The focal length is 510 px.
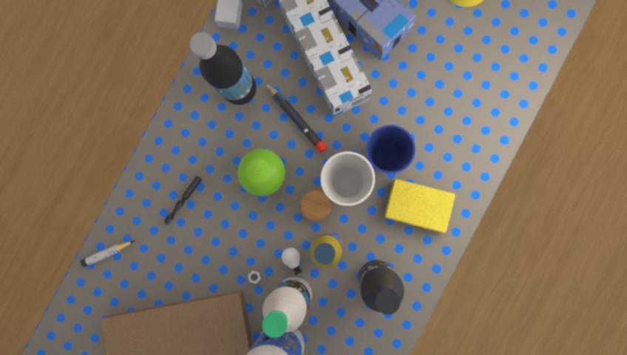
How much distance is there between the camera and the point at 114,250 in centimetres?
86.4

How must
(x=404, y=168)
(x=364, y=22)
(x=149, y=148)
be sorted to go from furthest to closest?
(x=149, y=148) → (x=364, y=22) → (x=404, y=168)

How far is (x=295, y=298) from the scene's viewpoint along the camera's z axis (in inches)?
27.68

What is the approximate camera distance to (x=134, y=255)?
34.41 inches

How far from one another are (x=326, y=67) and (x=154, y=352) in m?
0.531

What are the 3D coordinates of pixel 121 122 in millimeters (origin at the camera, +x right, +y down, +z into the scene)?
(-616, -177, 1649)

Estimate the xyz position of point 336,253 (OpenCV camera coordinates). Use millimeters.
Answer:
(33, 109, 738)

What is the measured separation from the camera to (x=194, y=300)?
841 millimetres

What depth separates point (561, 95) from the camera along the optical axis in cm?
156.6

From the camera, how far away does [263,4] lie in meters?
0.877

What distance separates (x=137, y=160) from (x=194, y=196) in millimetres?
118

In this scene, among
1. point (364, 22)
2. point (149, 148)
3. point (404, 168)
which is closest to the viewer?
point (404, 168)

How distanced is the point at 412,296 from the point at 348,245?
0.132 metres

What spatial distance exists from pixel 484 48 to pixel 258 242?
19.69 inches

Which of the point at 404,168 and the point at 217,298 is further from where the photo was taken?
the point at 217,298

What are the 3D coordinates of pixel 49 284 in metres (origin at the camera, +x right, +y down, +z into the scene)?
(-0.837, 0.338, 1.626)

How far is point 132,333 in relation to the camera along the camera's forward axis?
2.728ft

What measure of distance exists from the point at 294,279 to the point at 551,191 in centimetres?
105.2

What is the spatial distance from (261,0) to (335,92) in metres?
0.213

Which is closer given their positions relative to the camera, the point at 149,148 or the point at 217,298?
the point at 217,298

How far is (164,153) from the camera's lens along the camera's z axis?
883 mm

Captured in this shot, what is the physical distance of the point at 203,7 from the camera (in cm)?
165.8

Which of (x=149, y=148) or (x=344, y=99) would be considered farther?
(x=149, y=148)
